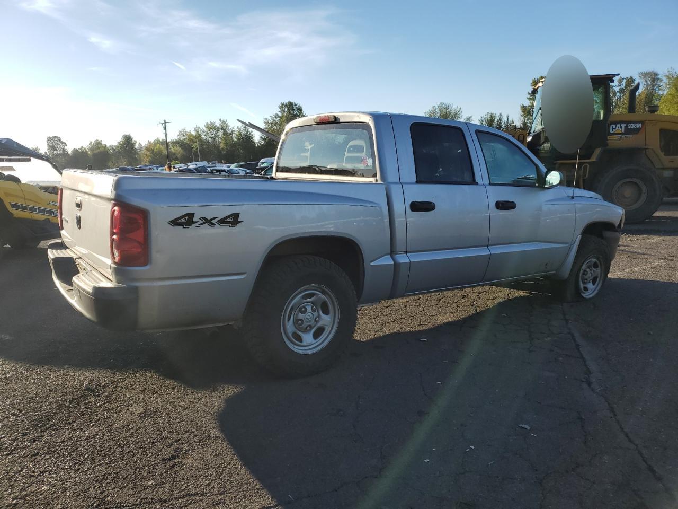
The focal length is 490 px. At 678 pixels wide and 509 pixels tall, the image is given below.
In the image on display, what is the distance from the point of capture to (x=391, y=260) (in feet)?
12.8

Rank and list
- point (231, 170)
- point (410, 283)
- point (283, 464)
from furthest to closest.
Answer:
point (231, 170)
point (410, 283)
point (283, 464)

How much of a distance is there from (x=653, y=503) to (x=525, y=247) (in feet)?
9.45

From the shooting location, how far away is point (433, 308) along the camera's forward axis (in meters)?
5.51

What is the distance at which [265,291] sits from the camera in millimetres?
3336

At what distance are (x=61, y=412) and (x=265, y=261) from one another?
1.61 metres

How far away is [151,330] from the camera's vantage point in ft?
9.96

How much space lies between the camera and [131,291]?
2.87m

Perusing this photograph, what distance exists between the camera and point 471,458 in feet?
8.77

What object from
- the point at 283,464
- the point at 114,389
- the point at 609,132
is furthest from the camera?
the point at 609,132

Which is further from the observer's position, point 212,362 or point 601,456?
point 212,362

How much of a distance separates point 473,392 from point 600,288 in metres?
3.49

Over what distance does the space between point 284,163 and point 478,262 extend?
2.19 m

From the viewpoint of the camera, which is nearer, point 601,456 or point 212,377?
point 601,456

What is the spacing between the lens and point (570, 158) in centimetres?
1205

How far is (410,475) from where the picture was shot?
2527 millimetres

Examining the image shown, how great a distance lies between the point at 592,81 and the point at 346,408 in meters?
11.0

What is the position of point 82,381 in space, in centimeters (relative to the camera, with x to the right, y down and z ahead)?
(-186, 92, 351)

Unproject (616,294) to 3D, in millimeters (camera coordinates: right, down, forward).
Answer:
(3398, 490, 5945)

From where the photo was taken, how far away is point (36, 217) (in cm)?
770

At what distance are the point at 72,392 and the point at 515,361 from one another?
334 centimetres

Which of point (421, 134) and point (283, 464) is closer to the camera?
point (283, 464)

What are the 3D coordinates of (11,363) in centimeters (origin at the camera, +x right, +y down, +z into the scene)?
(-257, 86, 380)
